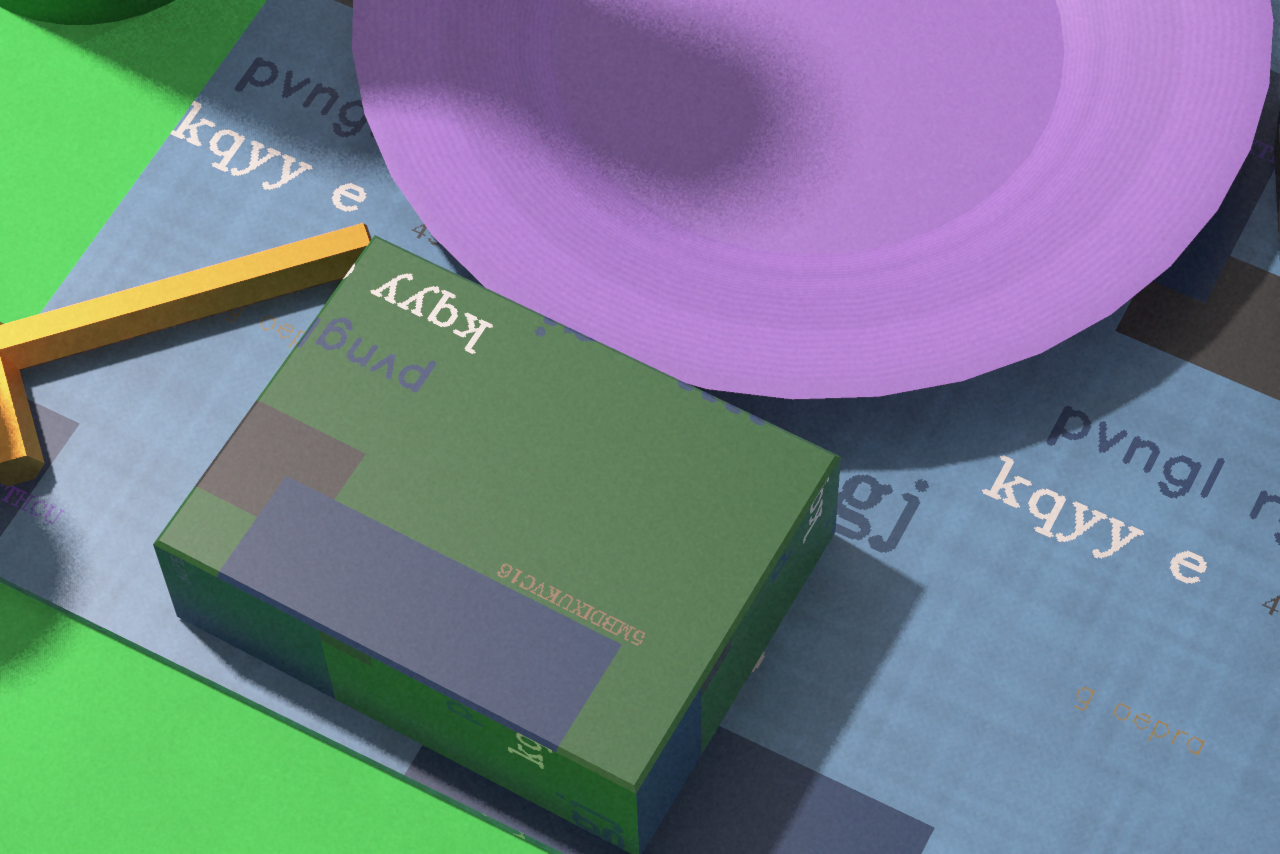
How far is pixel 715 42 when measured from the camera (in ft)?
1.910

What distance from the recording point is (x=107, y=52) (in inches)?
23.29

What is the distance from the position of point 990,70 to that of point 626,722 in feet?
0.515

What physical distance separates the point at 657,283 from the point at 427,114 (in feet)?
0.176

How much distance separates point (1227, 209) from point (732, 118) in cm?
9.0

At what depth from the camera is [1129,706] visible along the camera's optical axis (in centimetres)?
51.9

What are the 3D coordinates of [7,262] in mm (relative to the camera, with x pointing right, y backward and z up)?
(-114, -569, 30)

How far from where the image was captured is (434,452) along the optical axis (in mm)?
513

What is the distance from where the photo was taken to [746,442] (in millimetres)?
513

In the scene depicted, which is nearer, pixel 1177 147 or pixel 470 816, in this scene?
pixel 470 816

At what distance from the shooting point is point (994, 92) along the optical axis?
575 mm

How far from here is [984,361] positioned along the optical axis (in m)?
0.534

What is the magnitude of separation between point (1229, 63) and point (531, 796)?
0.602 ft

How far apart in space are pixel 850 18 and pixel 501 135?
0.071 metres

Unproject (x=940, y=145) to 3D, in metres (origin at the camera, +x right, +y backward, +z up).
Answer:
(0.054, -0.570, 0.051)

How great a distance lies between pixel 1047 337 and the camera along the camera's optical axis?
0.536 meters

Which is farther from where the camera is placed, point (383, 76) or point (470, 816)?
point (383, 76)

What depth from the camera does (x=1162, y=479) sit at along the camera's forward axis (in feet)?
1.771

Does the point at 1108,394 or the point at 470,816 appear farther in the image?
the point at 1108,394

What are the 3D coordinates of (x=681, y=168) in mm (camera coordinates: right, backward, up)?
(7, -568, 46)

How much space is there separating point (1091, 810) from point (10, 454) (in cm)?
19.1
